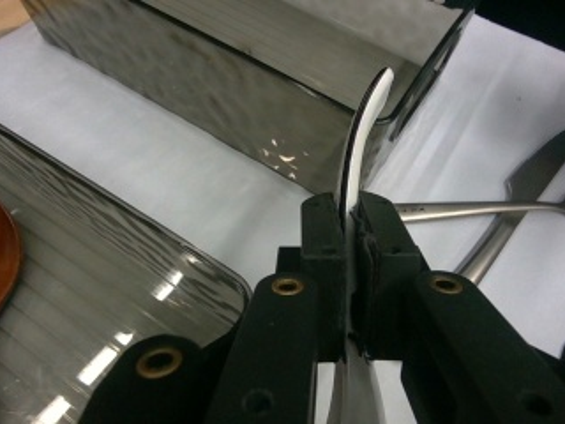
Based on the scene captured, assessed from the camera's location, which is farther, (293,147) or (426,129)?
(426,129)

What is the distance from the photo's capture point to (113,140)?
0.245 metres

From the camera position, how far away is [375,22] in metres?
0.287

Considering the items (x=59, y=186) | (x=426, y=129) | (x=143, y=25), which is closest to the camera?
(x=59, y=186)

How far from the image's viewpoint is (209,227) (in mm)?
219

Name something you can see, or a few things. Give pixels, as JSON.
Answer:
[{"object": "thin white utensil", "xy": [364, 124]}]

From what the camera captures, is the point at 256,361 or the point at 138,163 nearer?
the point at 256,361

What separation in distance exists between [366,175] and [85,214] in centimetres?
14.0

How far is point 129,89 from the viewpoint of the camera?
0.866ft

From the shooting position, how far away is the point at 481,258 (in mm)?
211

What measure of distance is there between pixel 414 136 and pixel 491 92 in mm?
83

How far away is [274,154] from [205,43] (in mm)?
68

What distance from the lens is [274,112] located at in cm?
19.2

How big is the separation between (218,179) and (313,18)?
0.169 meters

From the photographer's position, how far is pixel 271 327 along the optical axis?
63 millimetres

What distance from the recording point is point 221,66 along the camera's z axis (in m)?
0.189

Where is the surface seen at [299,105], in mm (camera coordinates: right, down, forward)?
(8, -49, 176)

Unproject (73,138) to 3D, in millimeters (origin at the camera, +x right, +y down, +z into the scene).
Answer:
(-129, -45, 245)
